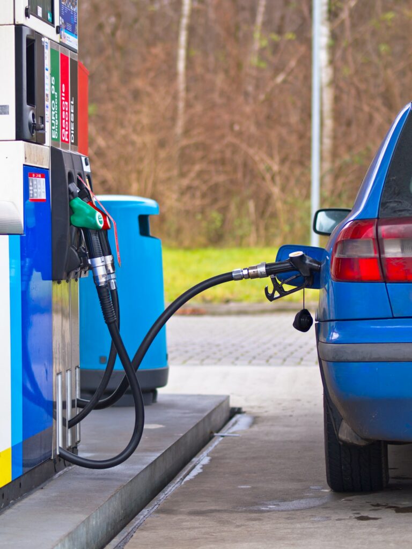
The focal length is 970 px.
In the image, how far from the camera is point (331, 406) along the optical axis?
4059 millimetres

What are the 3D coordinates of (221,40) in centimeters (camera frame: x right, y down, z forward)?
(47, -696, 2897)

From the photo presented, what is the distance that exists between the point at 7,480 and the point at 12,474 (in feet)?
0.16

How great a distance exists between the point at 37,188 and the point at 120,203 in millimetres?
2095

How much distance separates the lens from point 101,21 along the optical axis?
30234mm

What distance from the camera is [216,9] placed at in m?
29.4

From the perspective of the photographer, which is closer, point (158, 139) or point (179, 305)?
point (179, 305)

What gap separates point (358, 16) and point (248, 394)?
2242cm

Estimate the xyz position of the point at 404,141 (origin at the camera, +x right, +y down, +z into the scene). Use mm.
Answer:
(786, -529, 3863)

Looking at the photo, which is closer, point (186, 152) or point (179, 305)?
point (179, 305)

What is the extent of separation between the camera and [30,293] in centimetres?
381

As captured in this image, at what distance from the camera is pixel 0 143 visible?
377cm

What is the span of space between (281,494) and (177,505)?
1.68ft

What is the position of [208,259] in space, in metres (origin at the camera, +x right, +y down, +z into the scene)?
(0.07, -0.33, 21.75)

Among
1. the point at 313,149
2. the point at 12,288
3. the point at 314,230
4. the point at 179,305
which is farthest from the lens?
the point at 313,149

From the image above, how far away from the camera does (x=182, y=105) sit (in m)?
27.1

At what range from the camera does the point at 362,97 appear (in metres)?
26.0

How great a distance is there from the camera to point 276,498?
447cm

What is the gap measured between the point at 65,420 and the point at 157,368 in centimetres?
184

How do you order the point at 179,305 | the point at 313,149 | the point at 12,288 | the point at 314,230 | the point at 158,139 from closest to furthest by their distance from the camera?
1. the point at 12,288
2. the point at 179,305
3. the point at 314,230
4. the point at 313,149
5. the point at 158,139

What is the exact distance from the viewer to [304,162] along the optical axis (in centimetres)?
2578

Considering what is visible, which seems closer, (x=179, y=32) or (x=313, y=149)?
(x=313, y=149)

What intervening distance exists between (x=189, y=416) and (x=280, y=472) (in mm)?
942
